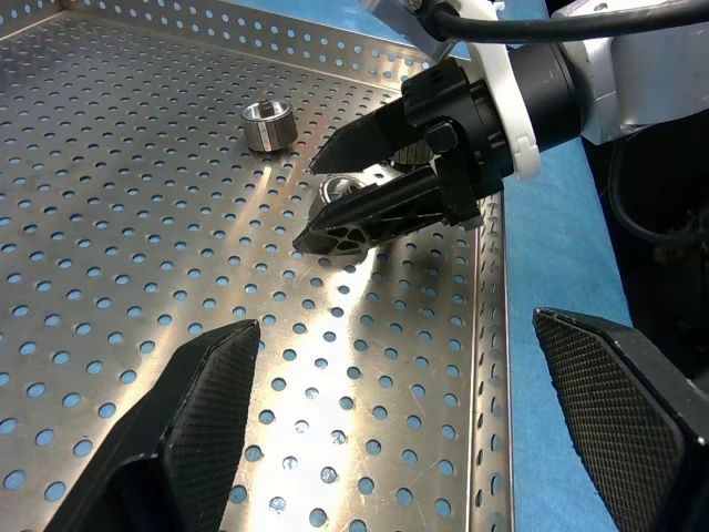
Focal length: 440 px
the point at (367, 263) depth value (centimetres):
23.5
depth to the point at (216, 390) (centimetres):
7.9
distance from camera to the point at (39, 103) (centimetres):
27.7
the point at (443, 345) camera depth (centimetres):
21.0
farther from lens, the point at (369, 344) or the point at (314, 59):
point at (314, 59)
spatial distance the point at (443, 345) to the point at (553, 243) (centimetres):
12.0
